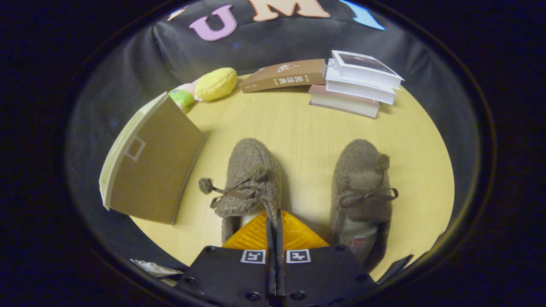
Operator: how much further back is the yellow plush toy @ (215, 84) compared to the yellow wooden table @ (299, 123)
Robot: The yellow plush toy @ (215, 84) is farther by 6.4 cm.
Operator: What's the z-distance of the point at (183, 119) from the camera?
Robot: 24.4 cm, roughly.
Operator: Between the brown book @ (283, 76) and the point at (335, 157), which is at greater depth?
Robot: The brown book @ (283, 76) sits farther back.
